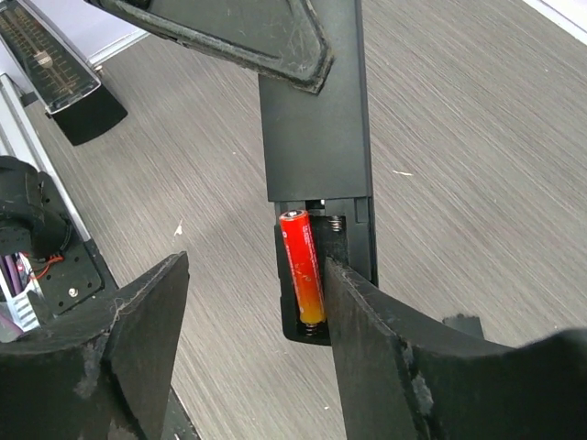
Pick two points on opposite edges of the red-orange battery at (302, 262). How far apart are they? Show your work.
Real span ≈ 4.3 cm
Opposite edges: (292, 211), (315, 324)
Span in pixels = √((315 − 292)² + (324 − 211)²) = 115 px
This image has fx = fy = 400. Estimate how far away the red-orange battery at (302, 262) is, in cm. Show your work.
Distance from the camera = focal length × real span ÷ span in pixels = 400 × 4.3 ÷ 115 = 15.0 cm
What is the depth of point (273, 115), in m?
0.14
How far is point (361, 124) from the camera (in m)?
0.13
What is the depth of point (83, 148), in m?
0.57
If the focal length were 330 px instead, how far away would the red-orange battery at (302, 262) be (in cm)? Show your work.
Distance from the camera = focal length × real span ÷ span in pixels = 330 × 4.3 ÷ 115 = 12.3 cm
